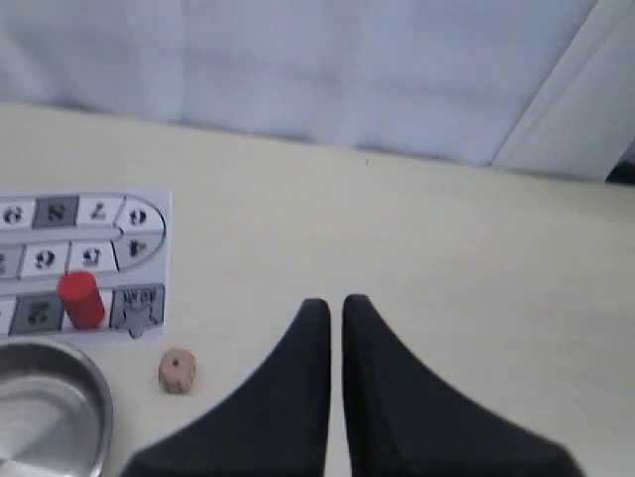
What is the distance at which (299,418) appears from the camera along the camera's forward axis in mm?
65

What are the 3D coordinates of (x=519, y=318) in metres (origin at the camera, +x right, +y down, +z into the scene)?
(0.240, 0.117, 0.582)

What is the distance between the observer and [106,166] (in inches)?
25.83

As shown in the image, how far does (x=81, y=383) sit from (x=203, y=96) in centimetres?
40.9

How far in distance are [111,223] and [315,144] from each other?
31.1 centimetres

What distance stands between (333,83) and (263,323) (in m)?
0.338

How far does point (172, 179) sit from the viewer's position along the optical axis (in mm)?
657

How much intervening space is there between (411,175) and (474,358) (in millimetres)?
288

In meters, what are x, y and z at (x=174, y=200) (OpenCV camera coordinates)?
(-0.184, -0.024, 0.633)

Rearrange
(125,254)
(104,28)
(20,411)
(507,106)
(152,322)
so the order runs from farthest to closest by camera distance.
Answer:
(507,106), (104,28), (125,254), (152,322), (20,411)

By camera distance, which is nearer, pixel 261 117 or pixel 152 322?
pixel 152 322

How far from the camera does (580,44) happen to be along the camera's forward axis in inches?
23.57

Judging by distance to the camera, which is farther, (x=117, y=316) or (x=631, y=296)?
(x=631, y=296)

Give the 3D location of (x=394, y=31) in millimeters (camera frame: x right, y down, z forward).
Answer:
(96, -231, 606)

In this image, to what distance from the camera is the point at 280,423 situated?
2.51 inches

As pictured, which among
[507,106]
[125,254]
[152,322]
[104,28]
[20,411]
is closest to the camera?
[20,411]

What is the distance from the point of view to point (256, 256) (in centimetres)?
59.1

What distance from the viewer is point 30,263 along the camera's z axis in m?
0.546

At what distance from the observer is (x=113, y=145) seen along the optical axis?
2.242 ft

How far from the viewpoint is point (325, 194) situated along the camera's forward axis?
2.222 feet

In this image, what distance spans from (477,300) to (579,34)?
341 mm

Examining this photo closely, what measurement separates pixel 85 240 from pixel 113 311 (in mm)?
105
